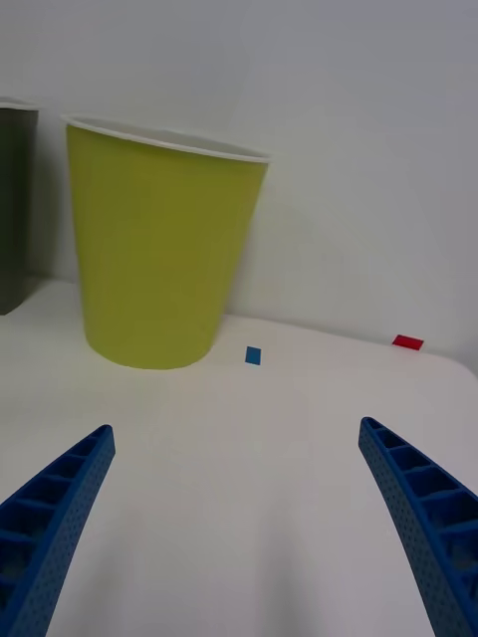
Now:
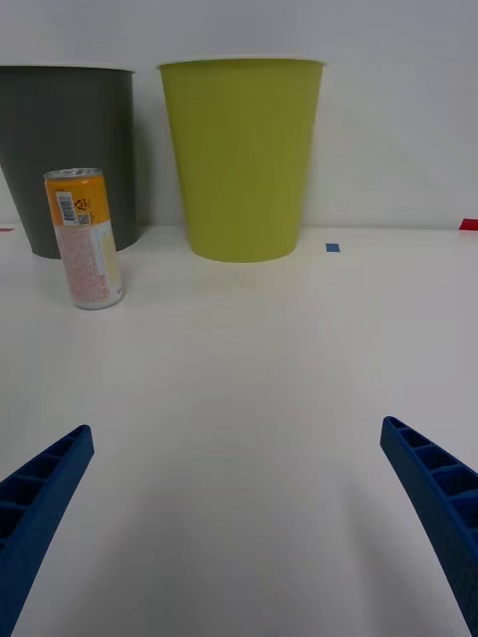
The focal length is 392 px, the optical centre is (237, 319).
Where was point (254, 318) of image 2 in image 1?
[126, 481]
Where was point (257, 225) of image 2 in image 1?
[164, 330]
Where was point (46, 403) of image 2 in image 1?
out of view
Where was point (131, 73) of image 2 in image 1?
[38, 113]
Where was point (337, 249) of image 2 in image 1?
[257, 358]
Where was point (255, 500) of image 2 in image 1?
out of view
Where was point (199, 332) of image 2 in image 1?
hidden
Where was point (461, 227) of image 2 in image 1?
[394, 342]
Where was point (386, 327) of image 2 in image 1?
[287, 520]
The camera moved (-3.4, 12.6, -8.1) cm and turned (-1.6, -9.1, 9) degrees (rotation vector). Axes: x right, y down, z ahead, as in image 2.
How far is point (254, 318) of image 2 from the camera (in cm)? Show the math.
Same point in image 1: (126, 481)
Lens distortion: small
With the camera's turn undone = (126, 481) rotated by (1.6, 9.1, -9) degrees = (216, 474)
Parallax in y = 474 − 318 = 156 px
Pixels from centre = 474 − 319 = 155 px
Depth = (focal length × move down − pixels from centre × move ahead) ÷ parallax = (392 × 12.6 − 155 × (-8.1)) ÷ 156 = (4939.2 − (-1255.5)) ÷ 156 = 6194.7 ÷ 156 = 39.7 cm
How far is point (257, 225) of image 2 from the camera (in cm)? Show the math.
Same point in image 1: (164, 330)
Lens distortion: small
With the camera's turn undone = (164, 330) rotated by (1.6, 9.1, -9) degrees = (229, 325)
Parallax in y = 325 − 225 = 100 px
Pixels from centre = 325 − 319 = 6 px
Depth = (focal length × move down − pixels from centre × move ahead) ÷ parallax = (392 × 12.6 − 6 × (-8.1)) ÷ 100 = (4939.2 − (-48.6)) ÷ 100 = 4987.8 ÷ 100 = 49.9 cm
